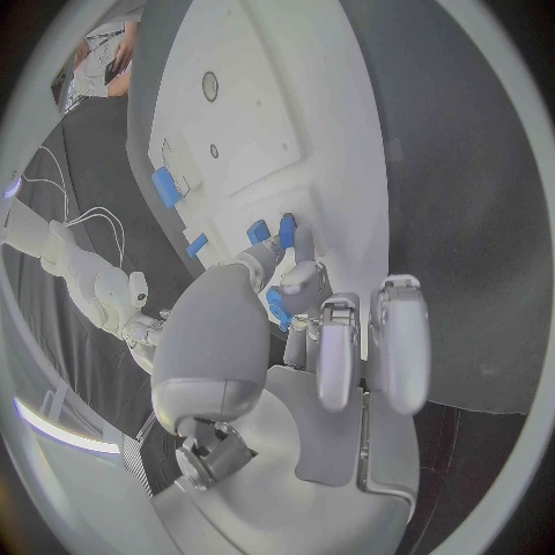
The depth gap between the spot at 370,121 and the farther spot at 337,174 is 1.2 inches.
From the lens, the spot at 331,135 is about 3.2 inches away.
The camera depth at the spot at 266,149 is 4.1 inches.
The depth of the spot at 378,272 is 4.6 inches.
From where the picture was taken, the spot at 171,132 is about 6.4 inches away.
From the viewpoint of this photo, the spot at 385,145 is 2.8 inches away.
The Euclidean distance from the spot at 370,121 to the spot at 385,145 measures 0.6 inches.
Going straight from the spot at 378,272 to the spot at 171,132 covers 11.9 inches.
